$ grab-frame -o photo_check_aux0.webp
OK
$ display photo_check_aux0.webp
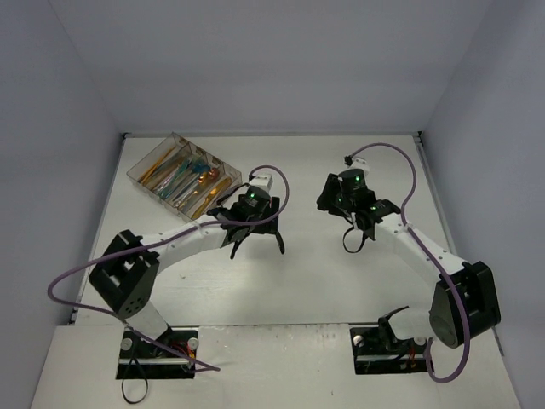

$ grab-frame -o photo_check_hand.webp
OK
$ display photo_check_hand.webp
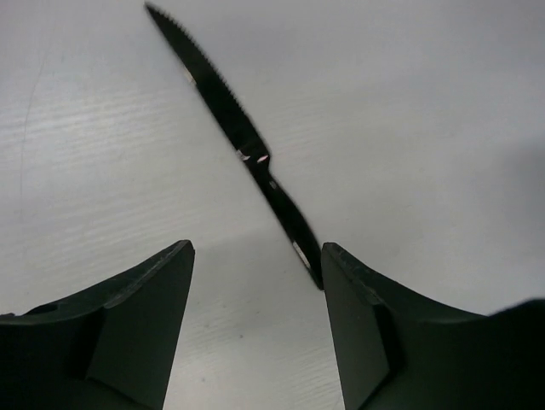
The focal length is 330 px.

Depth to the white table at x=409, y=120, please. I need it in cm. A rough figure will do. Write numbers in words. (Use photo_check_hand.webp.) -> Twenty-four centimetres.
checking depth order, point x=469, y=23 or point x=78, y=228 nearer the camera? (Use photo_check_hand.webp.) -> Point x=78, y=228.
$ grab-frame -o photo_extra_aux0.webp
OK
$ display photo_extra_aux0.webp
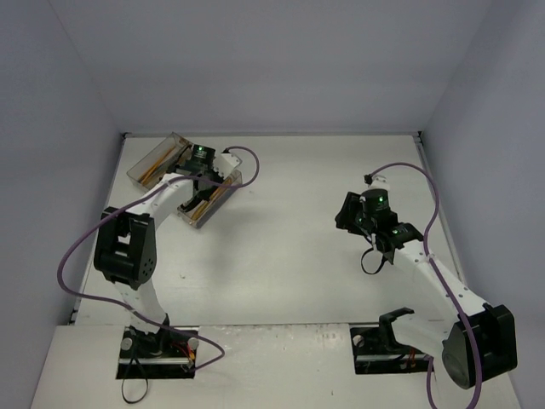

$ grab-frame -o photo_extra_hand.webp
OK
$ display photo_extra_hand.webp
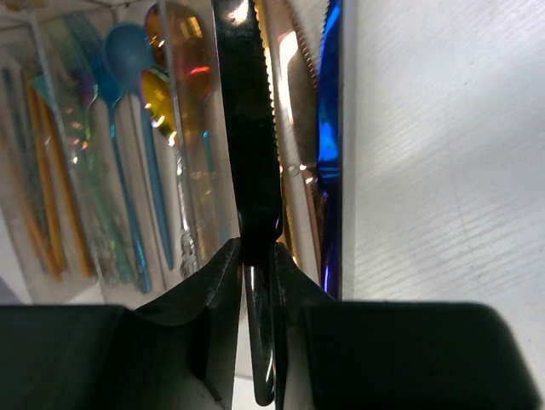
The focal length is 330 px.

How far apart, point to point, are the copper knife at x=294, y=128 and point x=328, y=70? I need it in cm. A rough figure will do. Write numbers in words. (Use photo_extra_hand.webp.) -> Four centimetres.
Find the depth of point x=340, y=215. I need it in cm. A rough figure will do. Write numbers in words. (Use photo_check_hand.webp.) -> Twenty-four centimetres.
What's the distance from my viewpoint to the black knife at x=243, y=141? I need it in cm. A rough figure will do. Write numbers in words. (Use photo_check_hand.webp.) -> Twenty-two centimetres.
